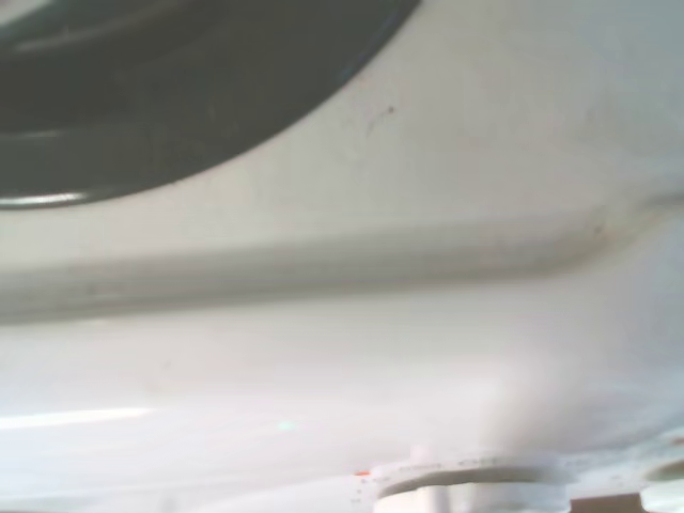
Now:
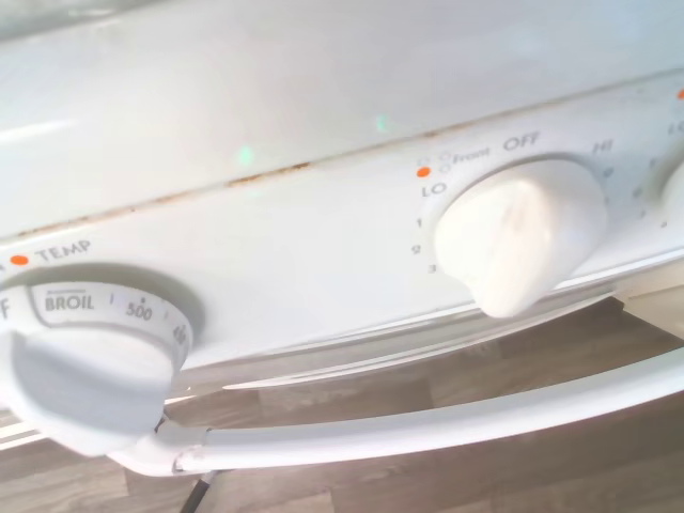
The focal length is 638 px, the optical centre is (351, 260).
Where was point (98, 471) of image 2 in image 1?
hidden
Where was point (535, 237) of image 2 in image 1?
out of view
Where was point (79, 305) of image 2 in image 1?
out of view
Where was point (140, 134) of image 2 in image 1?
[14, 459]
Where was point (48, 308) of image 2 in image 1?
out of view
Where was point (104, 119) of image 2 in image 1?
out of view
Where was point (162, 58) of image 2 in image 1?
[42, 398]
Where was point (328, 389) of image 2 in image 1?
hidden
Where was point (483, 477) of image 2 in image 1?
hidden
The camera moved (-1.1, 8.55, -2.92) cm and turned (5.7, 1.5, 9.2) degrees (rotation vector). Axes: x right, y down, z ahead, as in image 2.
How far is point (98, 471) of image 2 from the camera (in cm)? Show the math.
Same point in image 1: hidden, so can't triangulate
Depth ≈ 102.7 cm
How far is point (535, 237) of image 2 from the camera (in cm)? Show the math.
Same point in image 1: out of view, so can't triangulate
Depth ≈ 16.9 cm
